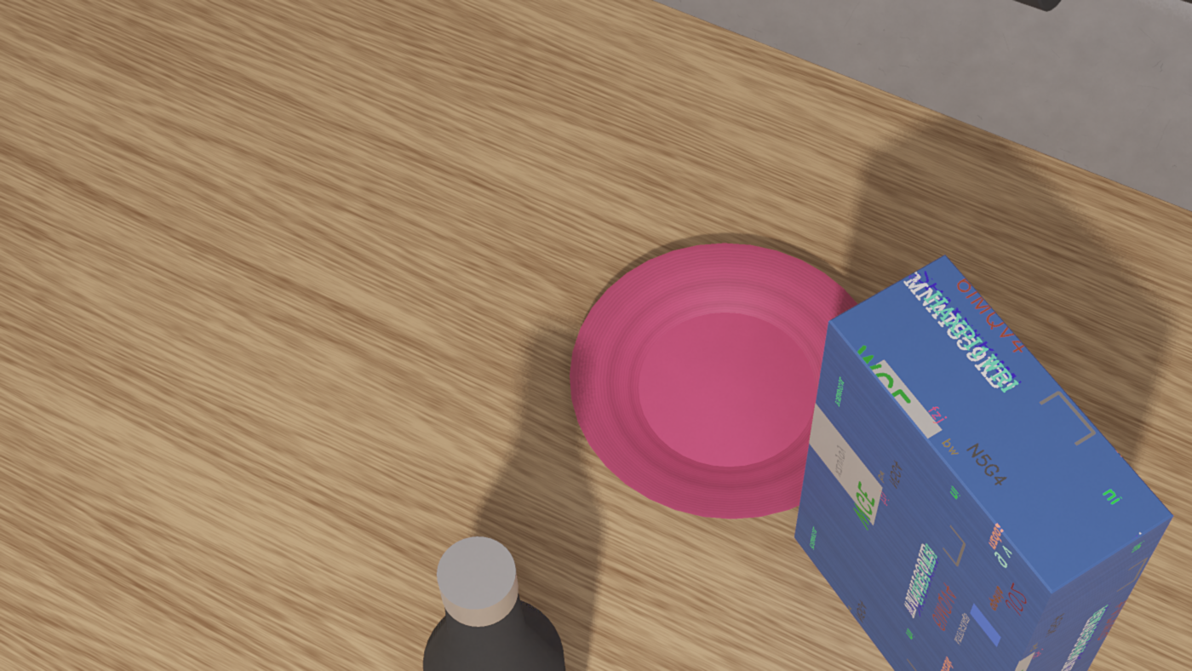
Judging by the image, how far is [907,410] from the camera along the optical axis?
763 millimetres

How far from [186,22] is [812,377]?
451 mm

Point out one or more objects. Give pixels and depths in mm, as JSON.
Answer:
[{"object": "plate", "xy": [707, 377], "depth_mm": 1017}]

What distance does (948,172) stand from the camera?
108.7 cm

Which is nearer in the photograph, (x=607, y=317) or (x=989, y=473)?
(x=989, y=473)

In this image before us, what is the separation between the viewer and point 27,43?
45.41 inches

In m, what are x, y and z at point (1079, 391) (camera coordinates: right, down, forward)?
(0.260, 0.030, 1.012)

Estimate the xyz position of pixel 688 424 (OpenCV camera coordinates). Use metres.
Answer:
(0.049, 0.047, 1.002)

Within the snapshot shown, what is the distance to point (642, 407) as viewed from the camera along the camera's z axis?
100.8 cm

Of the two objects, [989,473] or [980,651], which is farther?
[980,651]

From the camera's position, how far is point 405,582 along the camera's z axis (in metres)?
0.96

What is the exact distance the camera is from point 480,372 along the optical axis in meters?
1.03

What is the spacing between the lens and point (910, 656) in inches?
35.44

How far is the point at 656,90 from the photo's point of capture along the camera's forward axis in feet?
3.69

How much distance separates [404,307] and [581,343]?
4.21 inches

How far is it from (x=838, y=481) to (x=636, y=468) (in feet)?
0.46

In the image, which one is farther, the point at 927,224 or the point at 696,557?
the point at 927,224

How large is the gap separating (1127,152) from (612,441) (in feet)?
3.43
